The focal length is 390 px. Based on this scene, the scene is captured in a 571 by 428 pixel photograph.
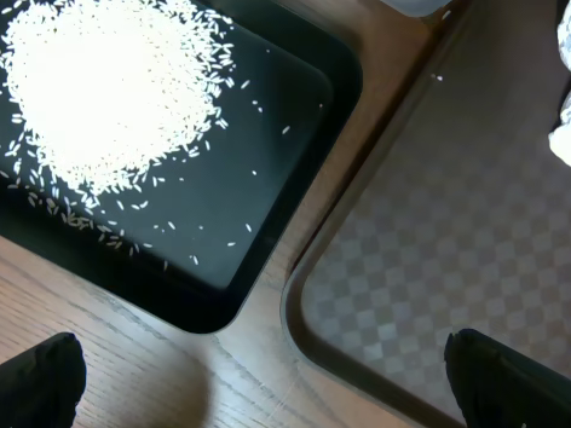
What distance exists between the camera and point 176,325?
0.24 m

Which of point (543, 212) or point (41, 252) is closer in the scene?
point (41, 252)

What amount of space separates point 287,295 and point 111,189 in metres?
0.14

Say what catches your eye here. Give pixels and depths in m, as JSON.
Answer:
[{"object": "black tray", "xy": [288, 110], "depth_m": 0.252}]

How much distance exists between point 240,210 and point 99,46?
13.7cm

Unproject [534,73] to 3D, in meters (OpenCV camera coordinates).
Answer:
(0.157, -0.089, 0.256)

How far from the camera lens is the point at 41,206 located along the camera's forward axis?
9.88 inches

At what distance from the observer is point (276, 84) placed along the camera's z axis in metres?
0.25

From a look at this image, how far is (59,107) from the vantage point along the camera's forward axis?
244 millimetres

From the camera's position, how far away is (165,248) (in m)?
0.26

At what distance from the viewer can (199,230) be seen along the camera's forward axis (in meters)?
0.26

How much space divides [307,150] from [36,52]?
18.4cm

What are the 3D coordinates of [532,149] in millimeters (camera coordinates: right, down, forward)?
(160, -42, 262)

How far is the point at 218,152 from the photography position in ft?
0.83

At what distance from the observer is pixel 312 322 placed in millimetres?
271

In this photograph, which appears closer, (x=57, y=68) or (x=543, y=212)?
(x=57, y=68)

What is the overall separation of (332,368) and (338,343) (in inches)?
0.68
